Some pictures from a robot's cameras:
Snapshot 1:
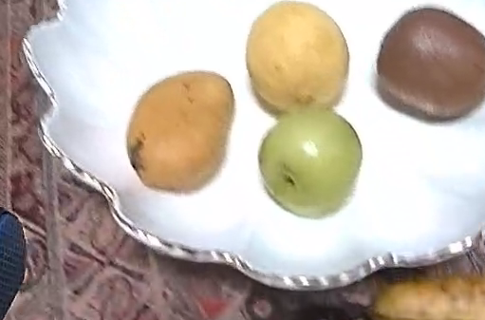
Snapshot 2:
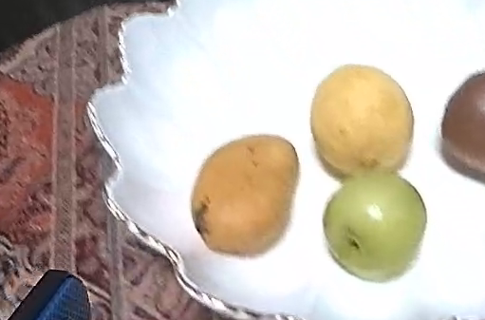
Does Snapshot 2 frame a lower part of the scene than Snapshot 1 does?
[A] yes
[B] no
[B]

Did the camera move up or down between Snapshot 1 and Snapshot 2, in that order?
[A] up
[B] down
[A]

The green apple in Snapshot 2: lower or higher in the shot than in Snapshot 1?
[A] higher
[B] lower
[B]

